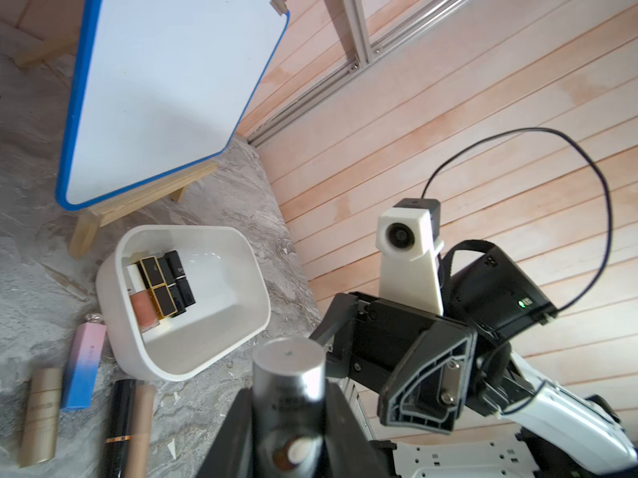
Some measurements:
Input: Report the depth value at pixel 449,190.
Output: 71.1 centimetres.
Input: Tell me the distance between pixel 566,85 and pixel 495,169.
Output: 19.3 centimetres.
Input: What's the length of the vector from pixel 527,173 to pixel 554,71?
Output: 20.1 centimetres.
